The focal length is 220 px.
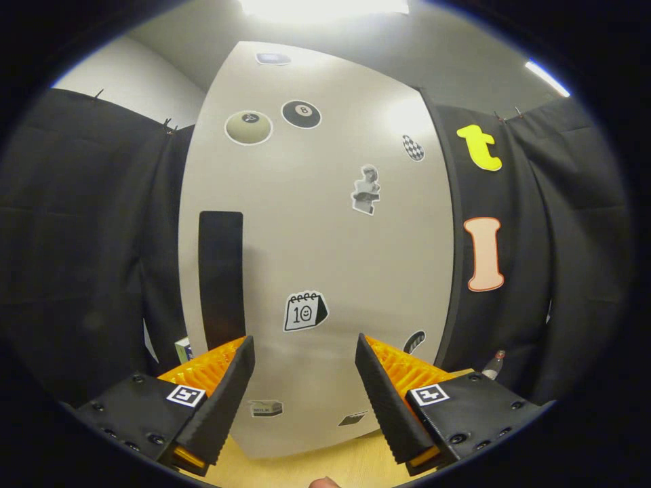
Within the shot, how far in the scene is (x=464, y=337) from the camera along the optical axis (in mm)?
641

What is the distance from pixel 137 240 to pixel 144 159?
0.44 metres

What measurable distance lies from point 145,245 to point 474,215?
128.7 cm

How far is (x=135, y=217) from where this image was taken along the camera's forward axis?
663 millimetres

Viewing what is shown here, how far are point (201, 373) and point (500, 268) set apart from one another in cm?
89.9

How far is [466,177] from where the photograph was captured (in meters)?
0.69

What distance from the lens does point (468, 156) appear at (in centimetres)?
68.8

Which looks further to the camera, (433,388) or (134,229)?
(134,229)

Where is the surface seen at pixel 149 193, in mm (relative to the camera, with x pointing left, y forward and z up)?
(764, 727, 269)

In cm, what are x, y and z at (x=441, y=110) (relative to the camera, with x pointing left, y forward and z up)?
(-53.6, 71.7, 69.1)

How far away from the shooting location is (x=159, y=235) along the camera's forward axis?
707 millimetres

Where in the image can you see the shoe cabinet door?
[338,244]

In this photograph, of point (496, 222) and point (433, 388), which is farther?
point (496, 222)

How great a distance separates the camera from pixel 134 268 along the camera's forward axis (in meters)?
0.64

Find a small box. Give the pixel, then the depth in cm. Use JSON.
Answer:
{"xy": [183, 350], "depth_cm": 39.7}

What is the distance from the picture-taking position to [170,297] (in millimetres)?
691

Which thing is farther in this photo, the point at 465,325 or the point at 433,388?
the point at 465,325

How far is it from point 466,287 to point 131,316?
127.5 cm

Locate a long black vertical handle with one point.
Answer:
[221, 278]

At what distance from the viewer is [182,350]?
39.8cm
